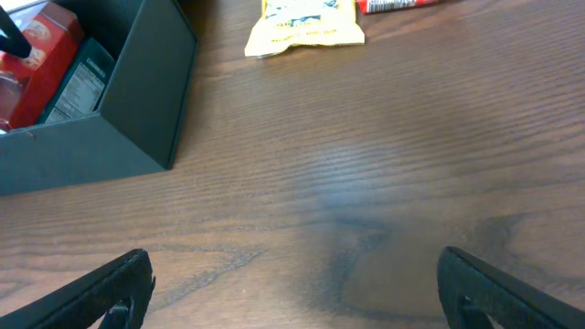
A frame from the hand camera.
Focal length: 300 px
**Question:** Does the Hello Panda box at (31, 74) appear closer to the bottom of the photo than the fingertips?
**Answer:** No

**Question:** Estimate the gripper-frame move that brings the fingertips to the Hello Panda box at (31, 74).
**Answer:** Left 23.7 centimeters / up 3.4 centimeters / forward 20.4 centimeters

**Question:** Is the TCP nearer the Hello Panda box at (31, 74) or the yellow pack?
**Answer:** The yellow pack

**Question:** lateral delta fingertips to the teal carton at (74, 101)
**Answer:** Left 21.9 centimeters

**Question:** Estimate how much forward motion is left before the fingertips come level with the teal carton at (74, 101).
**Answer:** 22.2 centimeters

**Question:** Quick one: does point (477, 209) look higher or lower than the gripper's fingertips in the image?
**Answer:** Higher

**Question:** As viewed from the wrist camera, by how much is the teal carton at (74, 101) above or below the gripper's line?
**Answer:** Up 0.4 centimeters

